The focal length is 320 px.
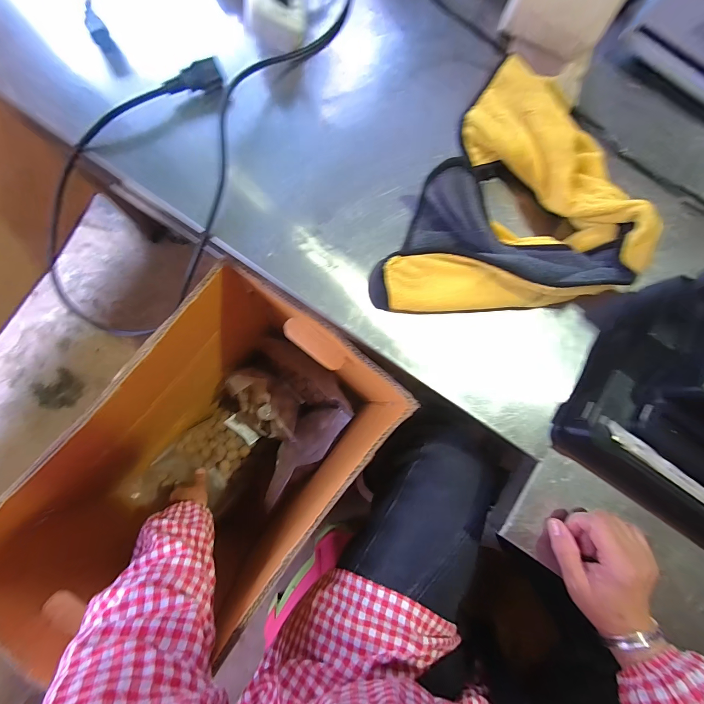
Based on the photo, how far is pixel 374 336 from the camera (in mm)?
336

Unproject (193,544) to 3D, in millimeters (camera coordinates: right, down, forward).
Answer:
(-211, 256, 427)

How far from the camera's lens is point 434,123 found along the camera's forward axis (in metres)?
0.380

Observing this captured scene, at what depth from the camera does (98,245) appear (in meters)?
0.861

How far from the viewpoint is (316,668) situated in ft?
1.091

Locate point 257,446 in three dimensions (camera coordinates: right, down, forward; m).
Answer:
(-0.207, 0.207, 0.705)

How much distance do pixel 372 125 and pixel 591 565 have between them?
517 millimetres

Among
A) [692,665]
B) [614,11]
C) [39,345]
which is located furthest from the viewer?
[39,345]

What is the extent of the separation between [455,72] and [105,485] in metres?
0.770

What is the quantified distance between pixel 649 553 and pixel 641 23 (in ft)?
1.942

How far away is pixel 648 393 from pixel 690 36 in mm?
421

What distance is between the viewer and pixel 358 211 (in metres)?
0.357

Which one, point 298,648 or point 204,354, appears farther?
point 204,354

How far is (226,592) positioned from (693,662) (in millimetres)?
641

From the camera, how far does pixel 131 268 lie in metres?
0.852

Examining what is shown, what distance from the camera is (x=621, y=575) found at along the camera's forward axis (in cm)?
28.0

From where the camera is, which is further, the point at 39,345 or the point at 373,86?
the point at 39,345

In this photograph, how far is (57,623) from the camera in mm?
335

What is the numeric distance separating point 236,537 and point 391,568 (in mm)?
416

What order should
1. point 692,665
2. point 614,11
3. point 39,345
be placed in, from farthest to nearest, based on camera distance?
point 39,345, point 614,11, point 692,665

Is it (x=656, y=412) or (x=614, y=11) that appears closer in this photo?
(x=656, y=412)

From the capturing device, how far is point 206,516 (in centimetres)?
47.1

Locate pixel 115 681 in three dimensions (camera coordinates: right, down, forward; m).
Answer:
(-0.155, 0.215, 0.209)
